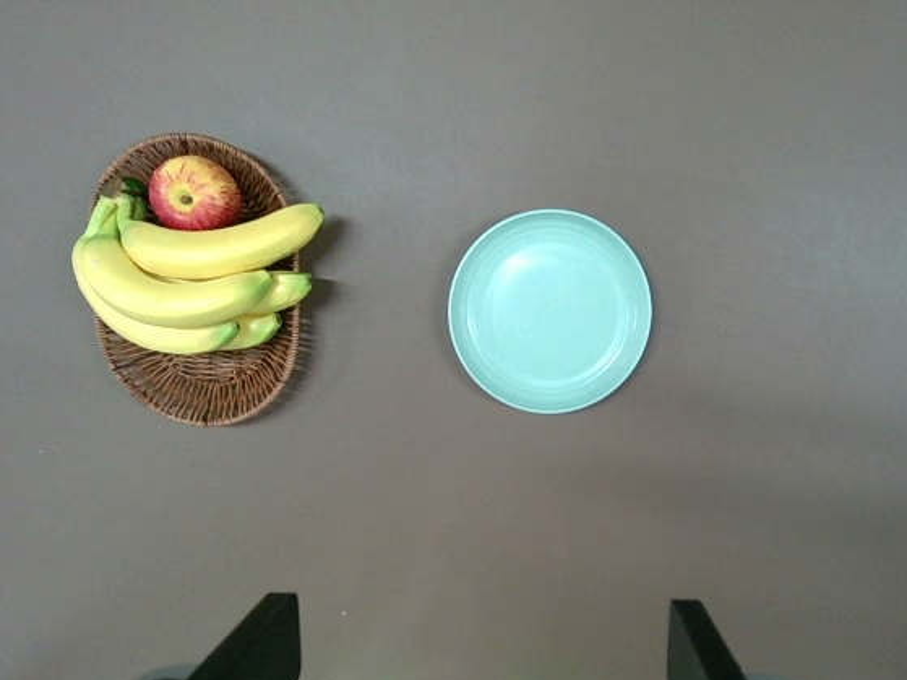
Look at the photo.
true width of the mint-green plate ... 8 in
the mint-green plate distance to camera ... 25 in
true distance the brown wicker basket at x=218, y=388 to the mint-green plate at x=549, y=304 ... 14 in
